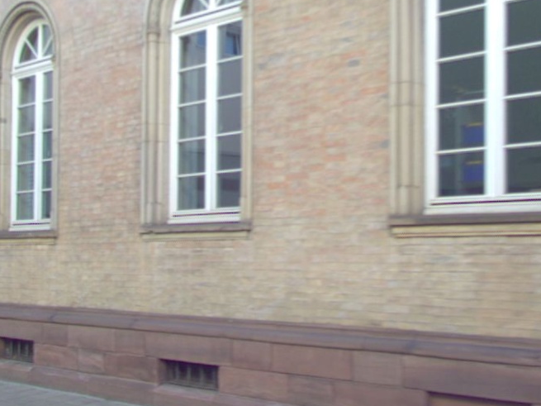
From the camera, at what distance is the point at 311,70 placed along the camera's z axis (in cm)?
726

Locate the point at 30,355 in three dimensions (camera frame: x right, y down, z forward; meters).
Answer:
(-2.99, 1.84, 10.08)

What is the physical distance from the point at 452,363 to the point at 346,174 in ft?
5.86

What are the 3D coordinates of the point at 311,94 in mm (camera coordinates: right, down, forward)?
(352, -908, 7206)

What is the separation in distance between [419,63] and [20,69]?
595cm

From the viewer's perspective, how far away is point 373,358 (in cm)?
652

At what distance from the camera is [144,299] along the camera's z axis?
8.51 meters

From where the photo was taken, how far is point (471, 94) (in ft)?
21.4

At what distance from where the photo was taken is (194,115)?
29.8ft

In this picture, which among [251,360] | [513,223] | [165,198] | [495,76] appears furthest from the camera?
[165,198]

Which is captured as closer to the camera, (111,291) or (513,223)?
(513,223)

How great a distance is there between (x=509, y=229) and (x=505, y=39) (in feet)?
4.69

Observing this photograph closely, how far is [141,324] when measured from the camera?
834 centimetres

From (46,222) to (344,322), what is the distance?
4.75m

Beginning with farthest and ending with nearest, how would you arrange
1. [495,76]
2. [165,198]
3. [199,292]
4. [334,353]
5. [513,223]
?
[165,198] > [199,292] > [334,353] > [495,76] > [513,223]

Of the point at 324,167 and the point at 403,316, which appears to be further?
the point at 324,167

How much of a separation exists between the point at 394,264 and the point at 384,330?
0.51m

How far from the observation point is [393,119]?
666 centimetres

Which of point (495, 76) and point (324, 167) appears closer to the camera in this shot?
point (495, 76)

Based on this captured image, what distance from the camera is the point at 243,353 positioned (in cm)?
745

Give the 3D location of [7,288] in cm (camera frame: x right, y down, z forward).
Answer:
(-332, 105, 1021)

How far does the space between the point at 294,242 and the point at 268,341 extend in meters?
0.89

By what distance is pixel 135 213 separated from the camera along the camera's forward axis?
866 centimetres
